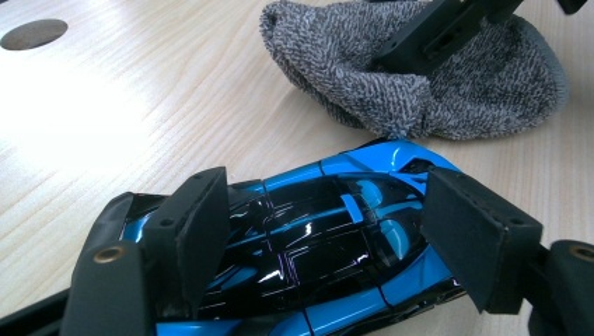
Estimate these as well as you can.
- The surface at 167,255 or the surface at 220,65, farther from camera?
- the surface at 220,65
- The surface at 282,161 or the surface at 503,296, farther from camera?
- the surface at 282,161
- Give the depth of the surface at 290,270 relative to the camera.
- 8 cm
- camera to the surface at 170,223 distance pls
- 6 cm
